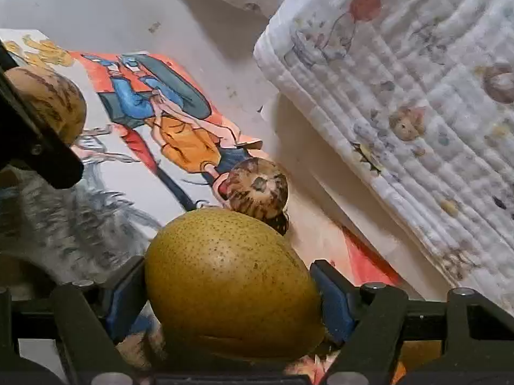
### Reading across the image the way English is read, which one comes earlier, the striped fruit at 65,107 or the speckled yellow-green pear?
The striped fruit

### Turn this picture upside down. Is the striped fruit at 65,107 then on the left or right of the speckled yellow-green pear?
Right

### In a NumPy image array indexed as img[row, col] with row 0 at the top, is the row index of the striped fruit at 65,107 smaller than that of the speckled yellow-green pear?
Yes

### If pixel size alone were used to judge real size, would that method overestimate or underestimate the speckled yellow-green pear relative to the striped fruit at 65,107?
Overestimate

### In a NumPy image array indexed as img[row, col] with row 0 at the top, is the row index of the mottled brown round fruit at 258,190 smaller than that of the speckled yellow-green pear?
Yes

